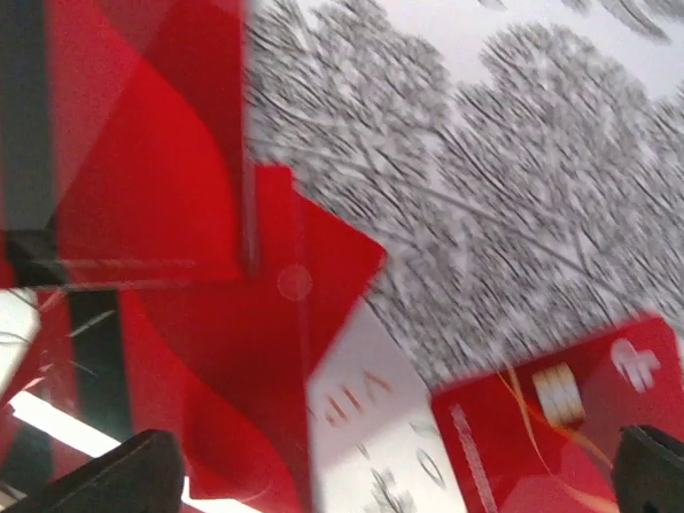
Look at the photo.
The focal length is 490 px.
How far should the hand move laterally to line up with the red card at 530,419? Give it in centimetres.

Best guess: 2.8 centimetres to the right.

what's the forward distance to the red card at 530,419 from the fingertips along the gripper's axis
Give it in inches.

0.6 inches from the fingertips.

